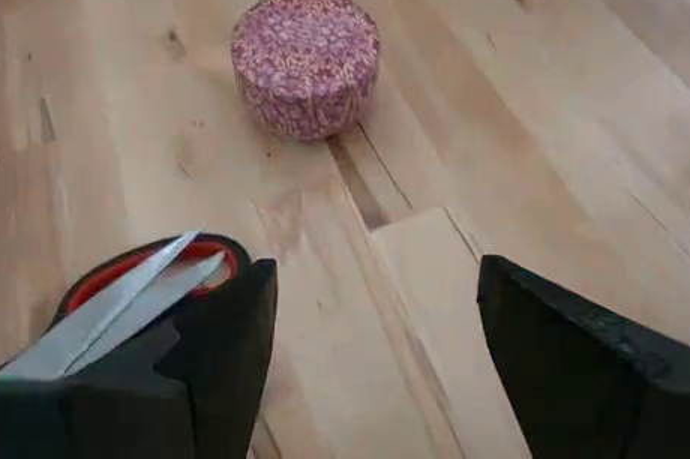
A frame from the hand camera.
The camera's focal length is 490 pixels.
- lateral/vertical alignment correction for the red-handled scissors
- Left: 3.2 inches; down: 1.4 inches.
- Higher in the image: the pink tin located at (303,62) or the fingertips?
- The pink tin located at (303,62).
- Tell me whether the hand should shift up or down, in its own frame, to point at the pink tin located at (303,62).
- Up.
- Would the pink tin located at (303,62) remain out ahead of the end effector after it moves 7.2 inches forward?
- No.
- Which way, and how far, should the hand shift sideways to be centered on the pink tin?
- Left: 0.8 inches.
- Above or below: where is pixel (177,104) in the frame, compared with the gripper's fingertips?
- Above.
